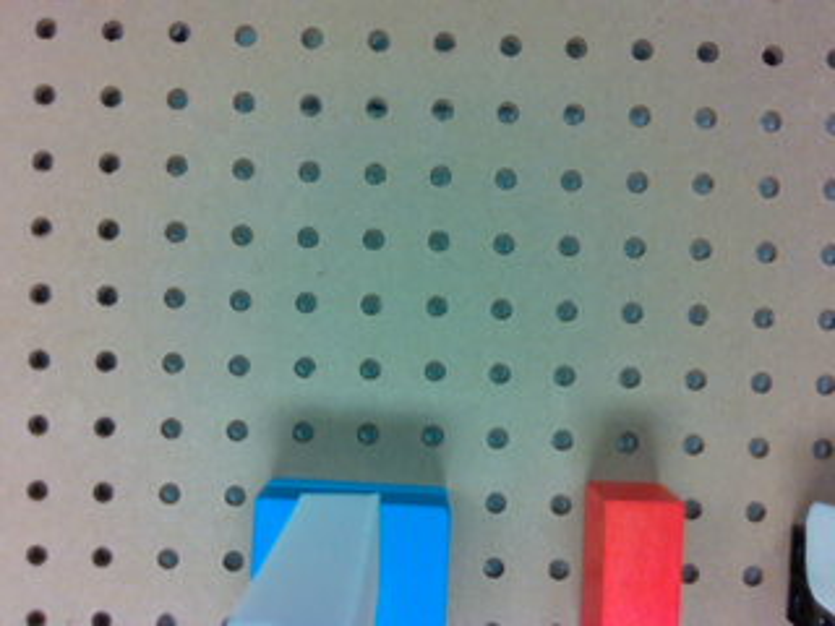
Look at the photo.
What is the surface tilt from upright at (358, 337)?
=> 90 degrees
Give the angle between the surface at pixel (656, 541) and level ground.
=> 1 degree
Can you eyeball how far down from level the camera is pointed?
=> 88 degrees
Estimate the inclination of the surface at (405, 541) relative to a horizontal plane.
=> 2 degrees
